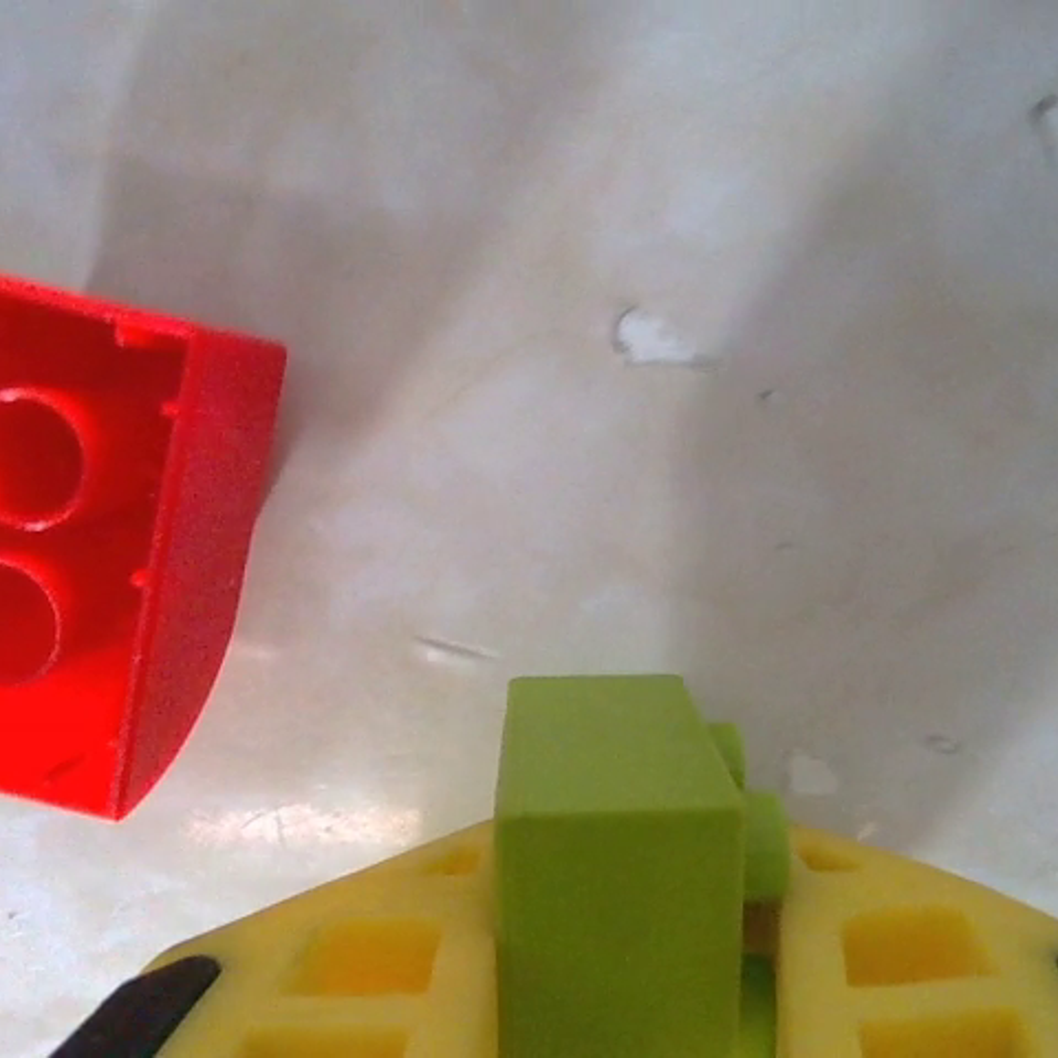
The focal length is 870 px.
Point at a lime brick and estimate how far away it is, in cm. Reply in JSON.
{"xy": [594, 827], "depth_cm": 6.4}
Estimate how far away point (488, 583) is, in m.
0.102
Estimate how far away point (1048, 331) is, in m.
0.097
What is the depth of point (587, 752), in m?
0.075
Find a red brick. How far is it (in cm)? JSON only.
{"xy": [62, 574], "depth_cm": 8.2}
